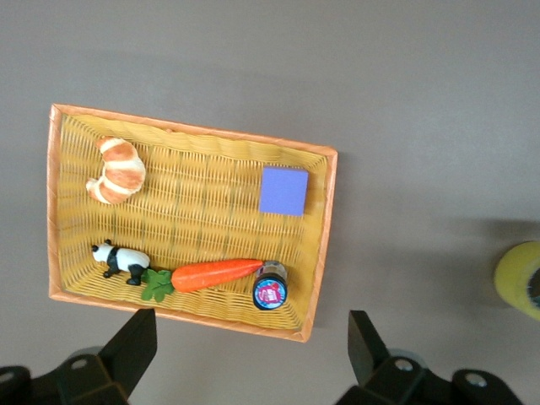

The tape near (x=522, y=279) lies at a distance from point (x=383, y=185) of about 236 mm.
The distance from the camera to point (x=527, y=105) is 477 mm.
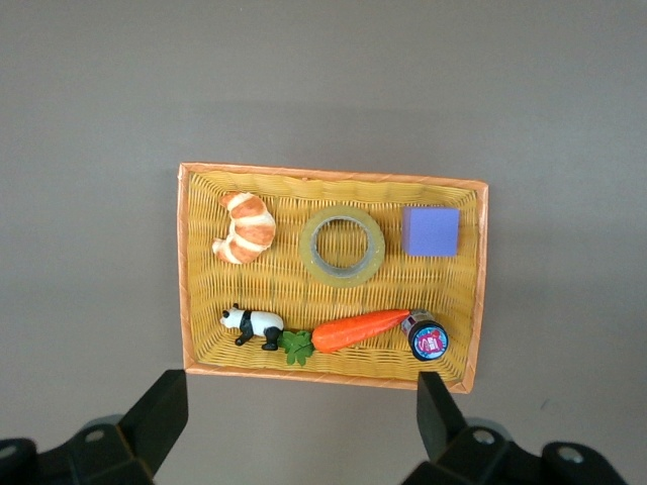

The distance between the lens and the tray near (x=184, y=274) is 516 mm.
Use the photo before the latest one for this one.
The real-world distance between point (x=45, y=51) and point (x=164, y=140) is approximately 228 mm.
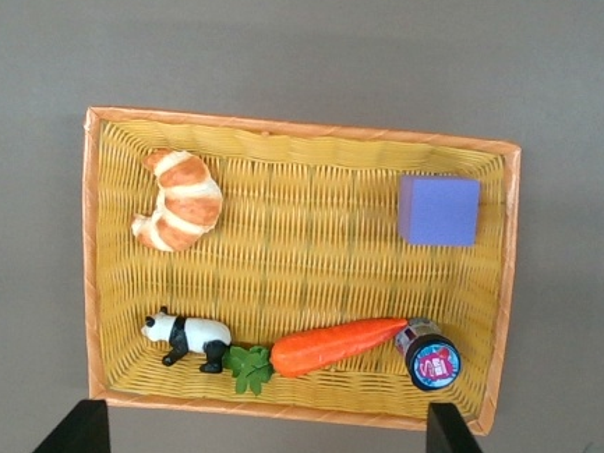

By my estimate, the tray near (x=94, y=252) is 501 mm from the camera.
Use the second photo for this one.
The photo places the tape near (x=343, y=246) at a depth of 565 mm.
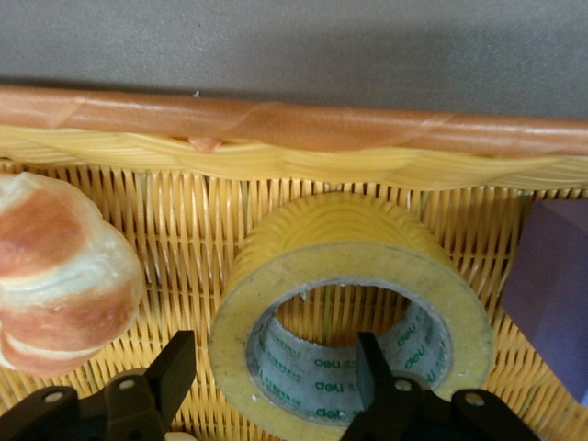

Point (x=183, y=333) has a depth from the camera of 149 mm.
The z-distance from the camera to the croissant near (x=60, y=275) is 131 mm.
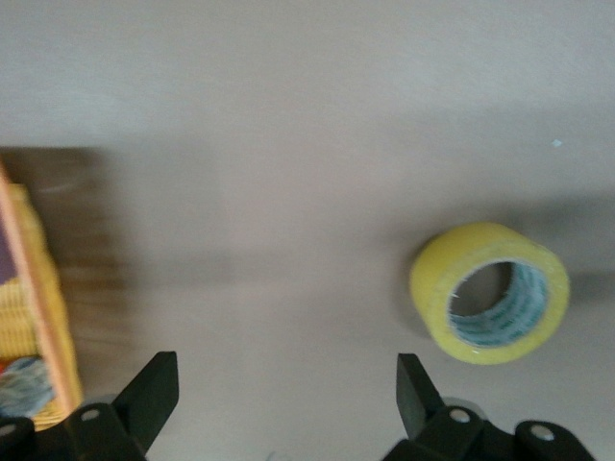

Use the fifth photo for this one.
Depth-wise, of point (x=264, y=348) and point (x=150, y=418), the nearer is point (x=150, y=418).
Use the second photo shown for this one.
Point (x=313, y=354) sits 566 mm from the camera.
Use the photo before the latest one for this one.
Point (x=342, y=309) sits 195 mm from the camera.
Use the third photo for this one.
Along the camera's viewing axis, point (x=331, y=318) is 568 mm out.
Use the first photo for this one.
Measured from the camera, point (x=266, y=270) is 478 mm away.
